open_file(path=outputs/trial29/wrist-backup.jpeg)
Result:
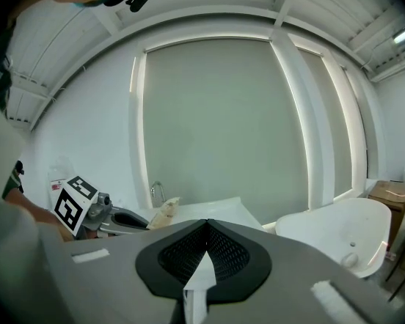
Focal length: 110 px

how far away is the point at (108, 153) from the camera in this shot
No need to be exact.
79 centimetres
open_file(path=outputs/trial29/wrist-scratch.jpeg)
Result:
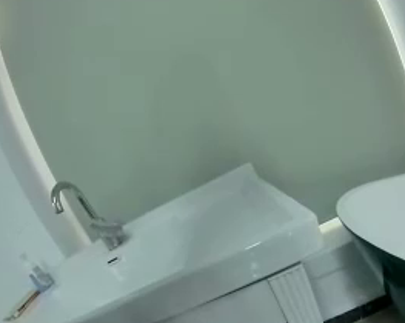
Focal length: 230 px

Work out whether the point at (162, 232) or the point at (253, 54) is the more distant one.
the point at (253, 54)
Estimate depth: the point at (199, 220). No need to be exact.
62 centimetres
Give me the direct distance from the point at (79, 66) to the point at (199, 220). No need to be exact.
78 centimetres
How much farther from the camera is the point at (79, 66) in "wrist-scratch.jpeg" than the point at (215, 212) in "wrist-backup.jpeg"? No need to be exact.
23 centimetres
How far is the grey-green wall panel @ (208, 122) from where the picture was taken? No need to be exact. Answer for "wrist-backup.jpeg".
90 centimetres
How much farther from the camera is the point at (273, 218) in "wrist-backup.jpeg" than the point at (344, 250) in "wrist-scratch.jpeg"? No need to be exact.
20 centimetres
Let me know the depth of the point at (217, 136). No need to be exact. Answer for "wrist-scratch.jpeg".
89 centimetres
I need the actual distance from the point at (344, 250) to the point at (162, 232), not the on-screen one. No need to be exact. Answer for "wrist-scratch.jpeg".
61 centimetres
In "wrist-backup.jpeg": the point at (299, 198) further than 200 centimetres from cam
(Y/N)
N
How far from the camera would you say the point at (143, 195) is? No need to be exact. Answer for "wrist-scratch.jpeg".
93 centimetres
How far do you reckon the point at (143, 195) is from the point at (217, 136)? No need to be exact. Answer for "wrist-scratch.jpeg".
37 centimetres
